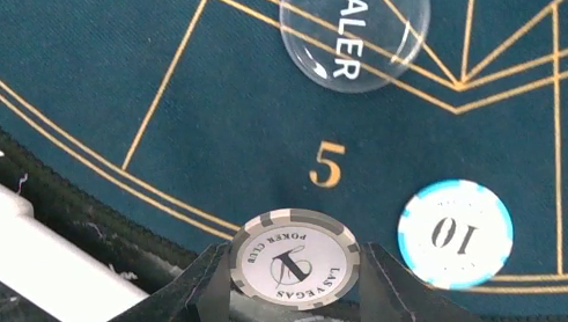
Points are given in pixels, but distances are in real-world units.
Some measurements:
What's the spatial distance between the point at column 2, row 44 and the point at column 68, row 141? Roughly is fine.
4 centimeters
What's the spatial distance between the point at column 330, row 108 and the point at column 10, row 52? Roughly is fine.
12 centimeters
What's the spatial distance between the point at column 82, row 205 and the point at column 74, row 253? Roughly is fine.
2 centimeters
